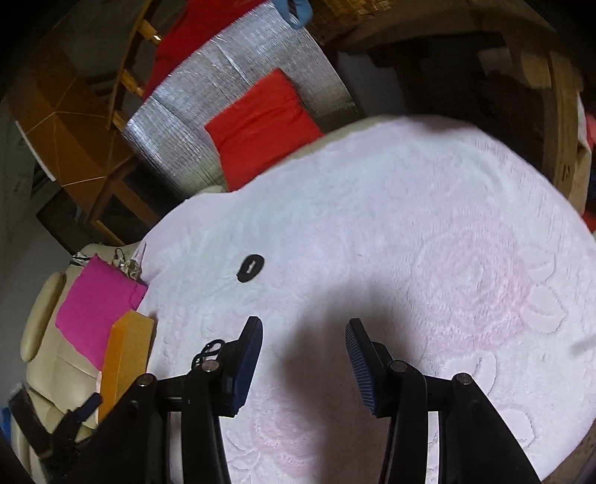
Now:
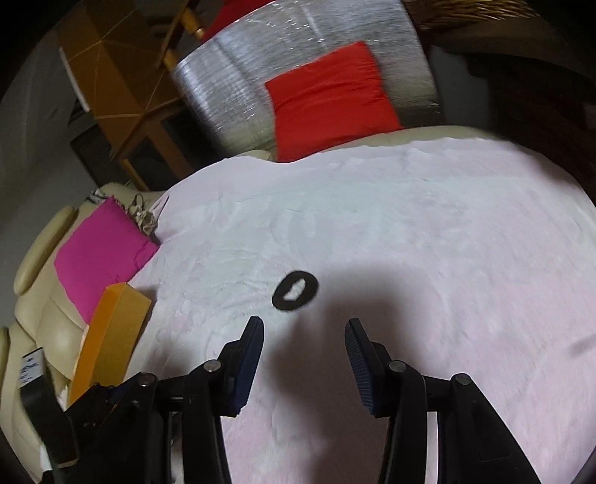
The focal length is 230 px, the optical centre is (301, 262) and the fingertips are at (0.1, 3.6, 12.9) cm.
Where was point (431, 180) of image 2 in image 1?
[333, 170]
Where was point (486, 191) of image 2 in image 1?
[374, 164]
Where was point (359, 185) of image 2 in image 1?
[285, 191]
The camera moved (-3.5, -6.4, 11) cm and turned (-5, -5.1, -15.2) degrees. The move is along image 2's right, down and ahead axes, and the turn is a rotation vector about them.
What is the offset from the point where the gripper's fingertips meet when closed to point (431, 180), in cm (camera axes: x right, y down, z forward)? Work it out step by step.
In image 1: (333, 170)
Lens distortion: too large to triangulate
Depth ≈ 25.7 cm
Right of the camera ≈ 17.4 cm
Down from the camera ≈ -11.0 cm
From the fingertips = (right, down, depth) - fingertips = (17.4, -11.0, 25.7) - (0.1, 3.6, 12.9) = (17.3, -14.6, 12.8) cm
Is that point where the fingertips would close? no
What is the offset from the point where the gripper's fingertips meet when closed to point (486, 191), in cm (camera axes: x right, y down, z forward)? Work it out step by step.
In image 1: (374, 164)
Lens distortion: too large to triangulate
Depth ≈ 20.2 cm
Right of the camera ≈ 22.6 cm
Down from the camera ≈ -8.6 cm
From the fingertips = (right, down, depth) - fingertips = (22.6, -8.6, 20.2) - (0.1, 3.6, 12.9) = (22.5, -12.2, 7.3) cm
Is that point where the fingertips would close? no
